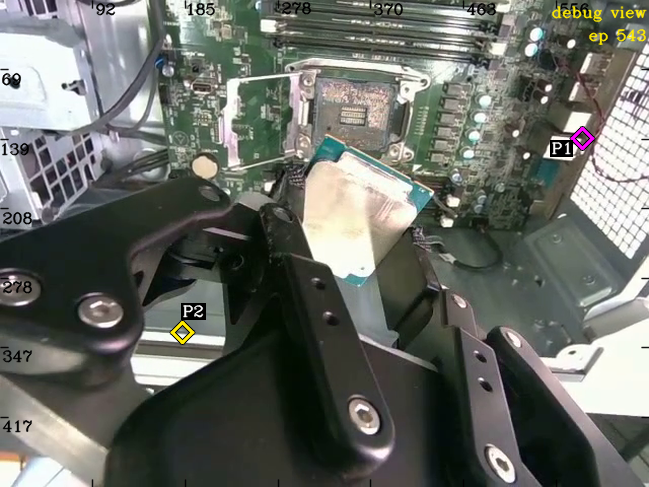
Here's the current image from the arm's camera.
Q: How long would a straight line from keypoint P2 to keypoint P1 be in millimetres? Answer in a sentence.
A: I'd say 292 mm.
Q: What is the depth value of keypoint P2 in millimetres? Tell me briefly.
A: Around 225 mm.
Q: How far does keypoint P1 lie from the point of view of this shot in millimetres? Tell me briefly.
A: 277 mm.
